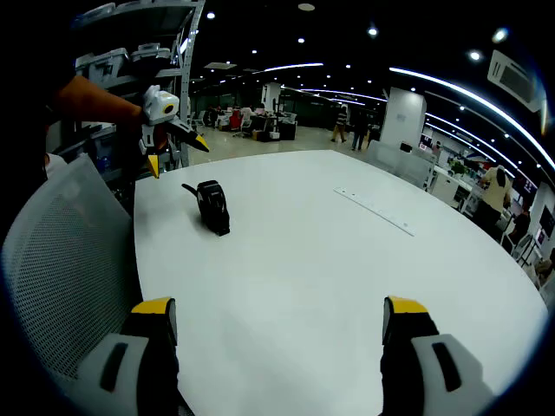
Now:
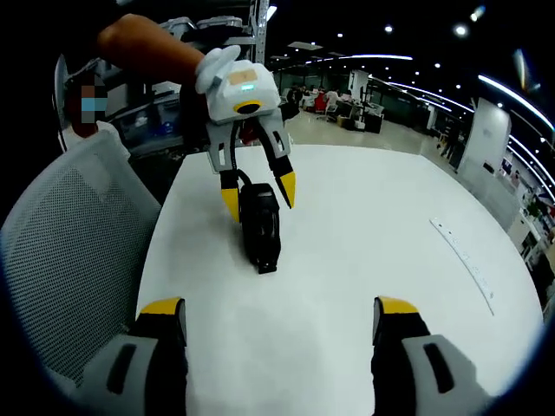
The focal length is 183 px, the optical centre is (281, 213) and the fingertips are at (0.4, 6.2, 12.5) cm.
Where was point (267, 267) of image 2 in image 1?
[224, 231]
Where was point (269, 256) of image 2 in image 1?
[224, 222]
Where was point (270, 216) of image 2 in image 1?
[220, 195]
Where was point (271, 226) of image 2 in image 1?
[222, 202]
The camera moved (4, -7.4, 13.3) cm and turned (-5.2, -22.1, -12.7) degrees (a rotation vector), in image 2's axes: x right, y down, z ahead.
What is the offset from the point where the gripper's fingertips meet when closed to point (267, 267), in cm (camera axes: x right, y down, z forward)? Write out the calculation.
Match in image 1: (224, 231)
Lens distortion: small
Without the rotation = (224, 231) rotated by (5.2, 22.1, 12.7) degrees = (295, 209)
Parallax in y = 209 - 267 = -58 px
Pixels from centre = 209 - 213 = -4 px
Depth = (focal length * move down - pixels from centre * move ahead) / parallax = (183 * (-7.4) - (-4) * 13.3) / (-58) = (-1354.2 - (-53.2)) / (-58) = -1301 / (-58) = 22.4 cm
Right of the camera ≈ -1.7 cm
Down from the camera ≈ 6.8 cm
Offset = (right, down, depth) - fingertips = (-1.7, 6.8, 22.4) - (0.4, 6.2, 12.5) = (-2.1, 0.6, 9.9) cm
If I closed now, would that point be between the fingertips? no
